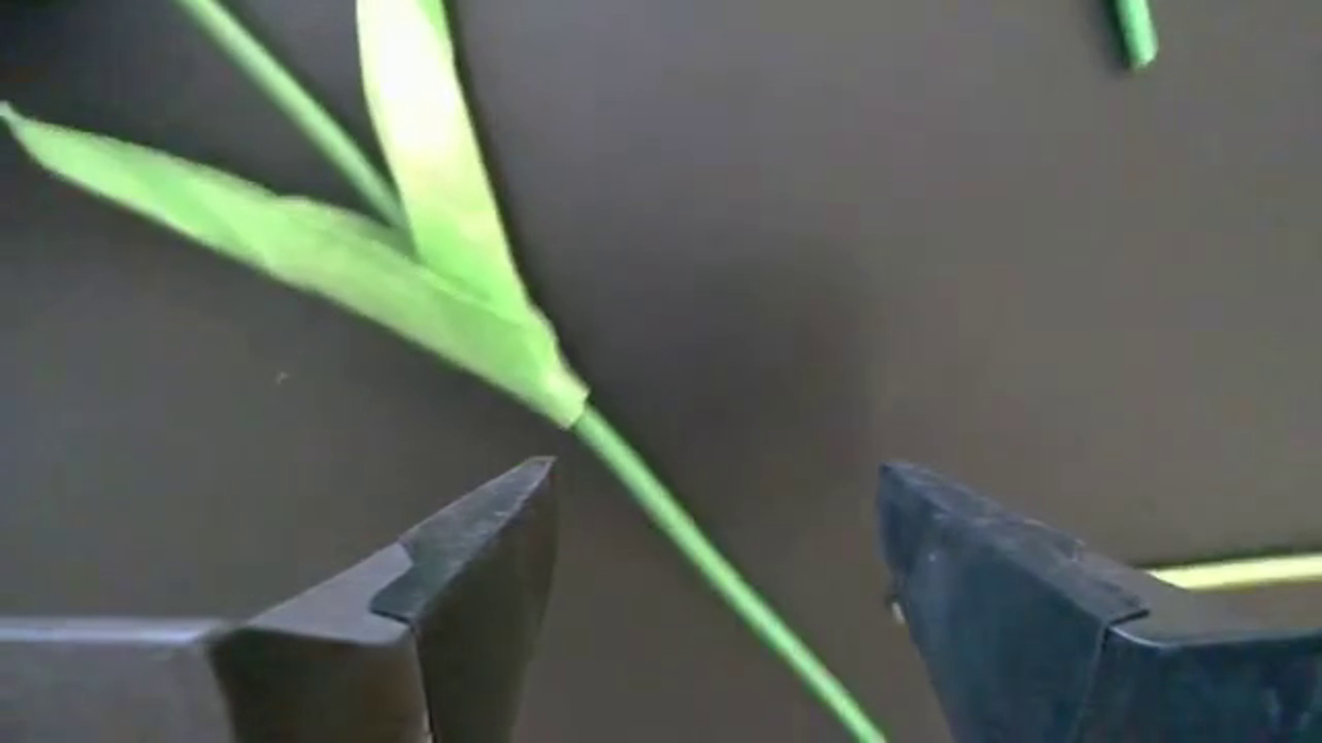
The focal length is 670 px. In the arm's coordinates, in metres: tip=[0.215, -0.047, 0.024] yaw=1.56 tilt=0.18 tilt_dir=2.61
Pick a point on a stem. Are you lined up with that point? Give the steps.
Stem: pixel (703, 568)
Where the gripper would land: (694, 426)
Gap right in the image ≈ 0.002 m
Gap up in the image ≈ -0.035 m
Image right, in the arm's axes = (cos(yaw), sin(yaw)) = (cos(1.56), sin(1.56)) = (0.011, 1.000)
Image up, in the arm's axes = (-sin(yaw), cos(yaw)) = (-1.000, 0.011)
Move = gap right * image right + gap up * image up = 0.002 * (0.011, 1.000) + (-0.035) * (-1.000, 0.011) = (0.035, 0.002) m
Goal = tip + move = (0.215, -0.047) + (0.035, 0.002) = (0.250, -0.045) m
Distance to move = sqrt(0.035^2 + 0.002^2) = 0.035 m
Lined up (within 0.02 m)? 0.035 >= 0.02, so no
